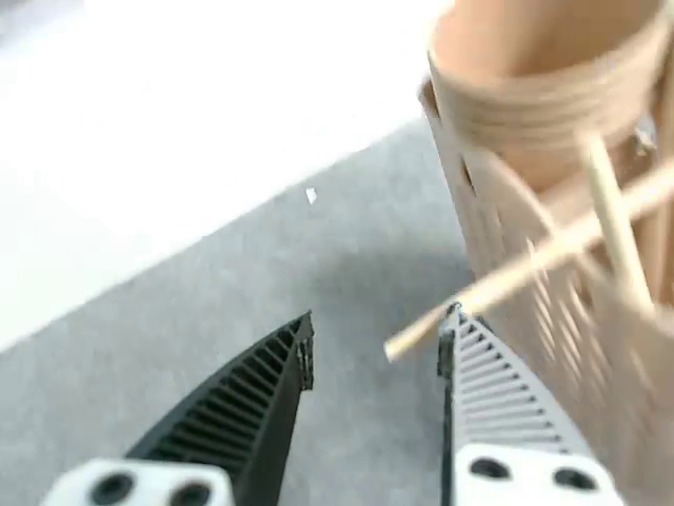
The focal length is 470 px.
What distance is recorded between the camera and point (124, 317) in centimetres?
42.9

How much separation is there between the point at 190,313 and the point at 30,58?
219mm

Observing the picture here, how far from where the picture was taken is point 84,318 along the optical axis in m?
0.45

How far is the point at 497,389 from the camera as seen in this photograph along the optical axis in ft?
0.30

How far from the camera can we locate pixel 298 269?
0.38 meters

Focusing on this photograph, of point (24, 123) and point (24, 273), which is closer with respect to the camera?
point (24, 123)

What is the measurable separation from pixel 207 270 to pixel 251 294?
64 millimetres

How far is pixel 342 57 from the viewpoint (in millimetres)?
403

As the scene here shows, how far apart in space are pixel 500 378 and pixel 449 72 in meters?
0.11

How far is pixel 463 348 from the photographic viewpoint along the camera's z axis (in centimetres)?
10.6

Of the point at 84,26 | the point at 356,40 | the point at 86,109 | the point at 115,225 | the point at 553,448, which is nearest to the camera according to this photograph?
the point at 553,448

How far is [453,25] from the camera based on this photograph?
0.17 meters

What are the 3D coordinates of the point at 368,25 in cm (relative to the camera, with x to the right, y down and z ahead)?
(2.6, -18.7, 39.3)

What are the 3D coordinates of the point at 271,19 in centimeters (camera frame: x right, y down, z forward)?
(-5.0, -17.9, 36.6)

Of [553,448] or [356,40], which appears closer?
[553,448]

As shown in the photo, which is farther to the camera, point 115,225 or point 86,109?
point 115,225

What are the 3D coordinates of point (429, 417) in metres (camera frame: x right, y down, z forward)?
(0.052, 0.092, 0.268)

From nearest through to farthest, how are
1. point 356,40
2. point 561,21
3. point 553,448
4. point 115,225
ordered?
point 553,448 < point 561,21 < point 356,40 < point 115,225

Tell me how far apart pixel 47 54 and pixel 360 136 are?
0.26m

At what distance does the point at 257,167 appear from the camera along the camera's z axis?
439mm

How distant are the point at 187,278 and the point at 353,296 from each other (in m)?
0.17

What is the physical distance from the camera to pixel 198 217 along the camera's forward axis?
1.487 feet

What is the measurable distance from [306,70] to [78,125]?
186mm
